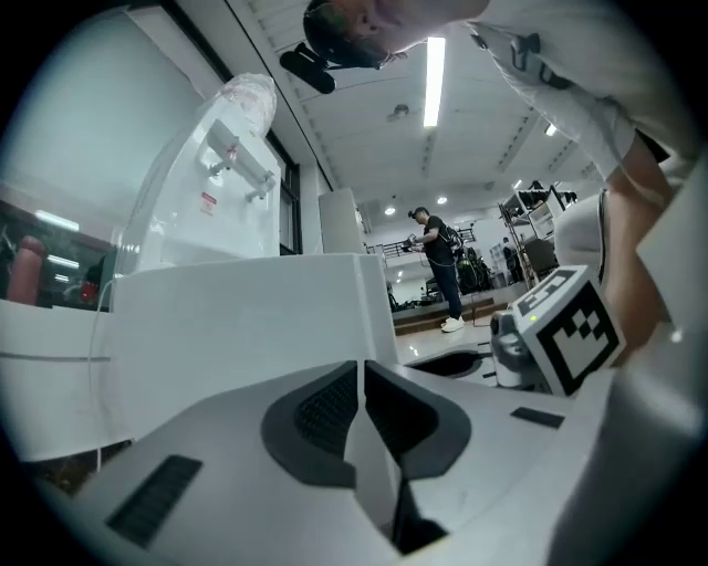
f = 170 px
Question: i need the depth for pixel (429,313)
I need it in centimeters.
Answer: Approximately 231.3 centimeters

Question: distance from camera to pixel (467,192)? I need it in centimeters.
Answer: Approximately 359.2 centimeters

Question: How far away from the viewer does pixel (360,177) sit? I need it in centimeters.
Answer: Approximately 293.5 centimeters

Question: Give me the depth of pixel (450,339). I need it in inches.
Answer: Approximately 51.2 inches

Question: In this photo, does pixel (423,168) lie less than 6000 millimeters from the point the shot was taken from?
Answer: Yes

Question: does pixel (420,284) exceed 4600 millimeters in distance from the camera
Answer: Yes

